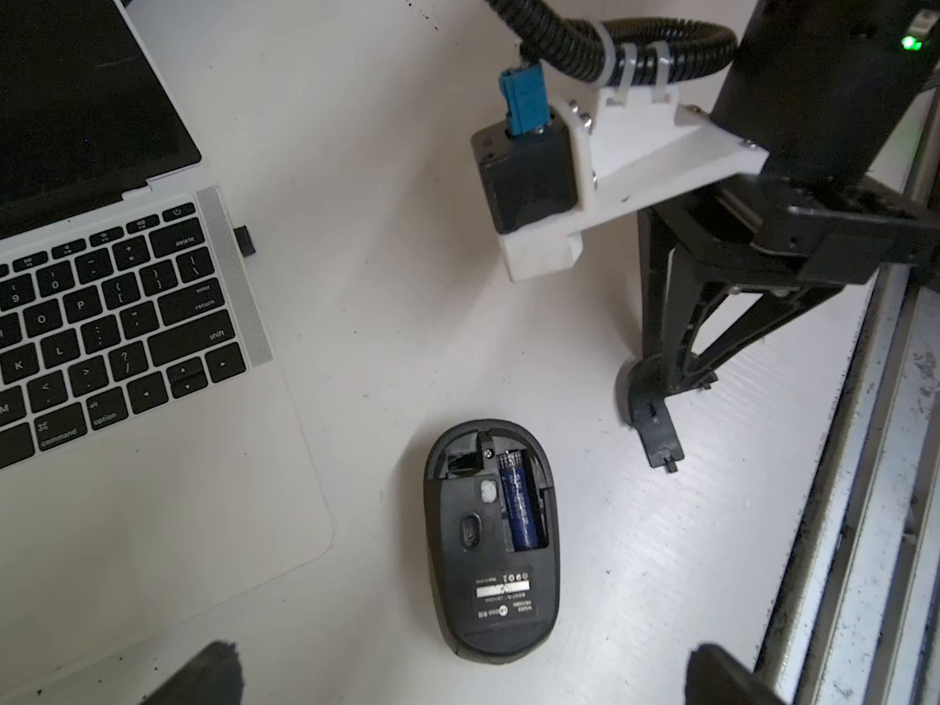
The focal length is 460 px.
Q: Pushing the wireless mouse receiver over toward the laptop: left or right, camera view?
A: Left.
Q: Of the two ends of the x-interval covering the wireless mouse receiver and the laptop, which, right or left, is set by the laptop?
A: Left.
